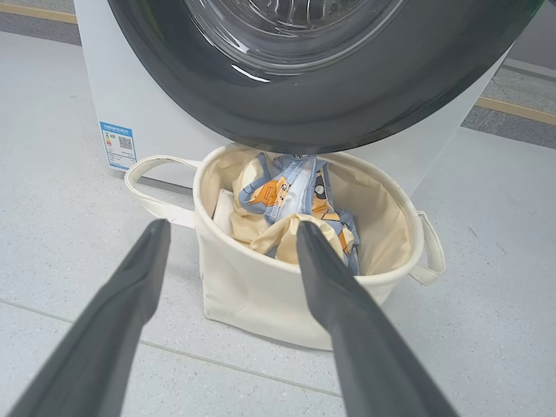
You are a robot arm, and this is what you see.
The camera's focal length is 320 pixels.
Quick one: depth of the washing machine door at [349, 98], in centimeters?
42.7 centimeters.
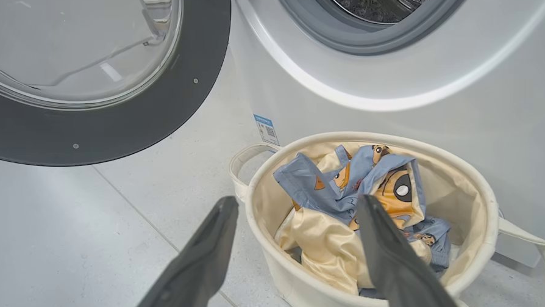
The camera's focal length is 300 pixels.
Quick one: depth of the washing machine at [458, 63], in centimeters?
33.9 centimeters.
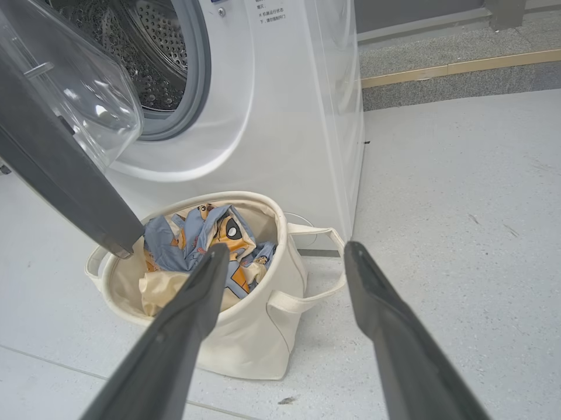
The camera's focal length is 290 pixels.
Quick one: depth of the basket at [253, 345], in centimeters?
38.2 centimeters.
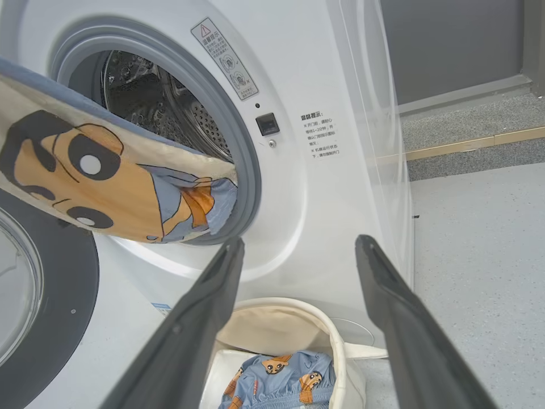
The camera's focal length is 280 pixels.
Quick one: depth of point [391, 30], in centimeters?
100.4 centimeters.
